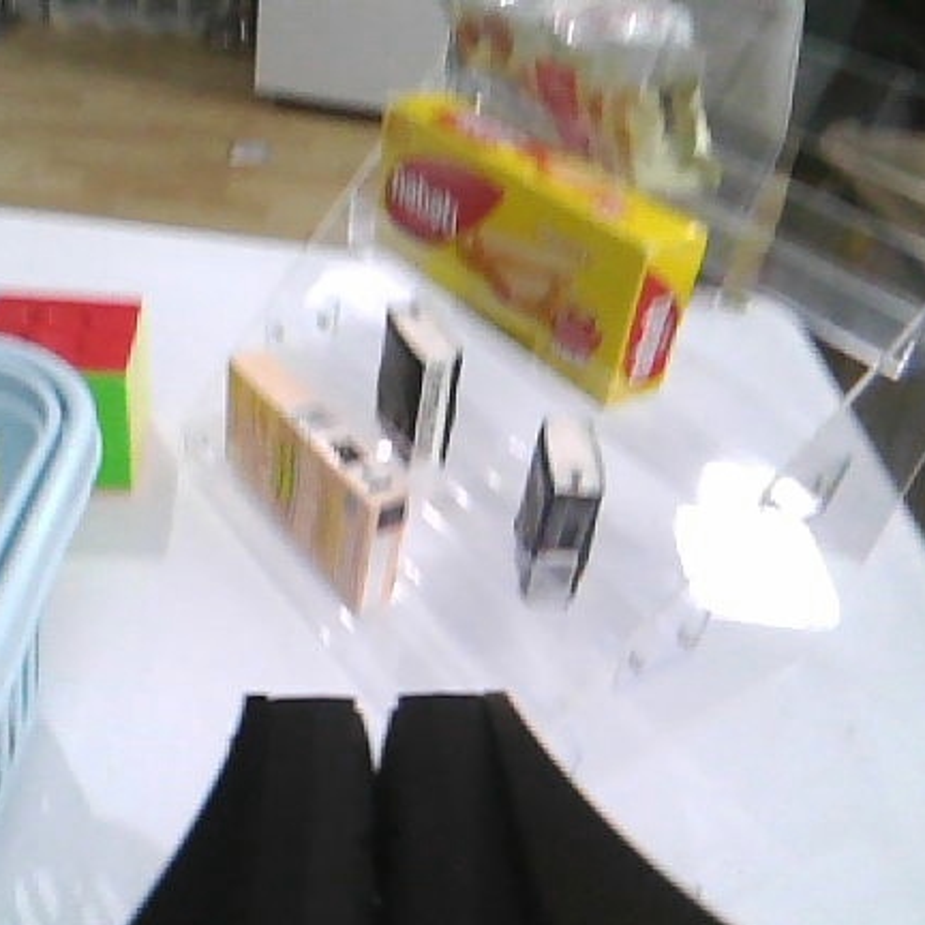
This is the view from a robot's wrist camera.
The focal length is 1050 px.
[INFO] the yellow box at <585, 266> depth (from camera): 47.0 centimeters
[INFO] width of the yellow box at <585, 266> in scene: 8.4 centimeters
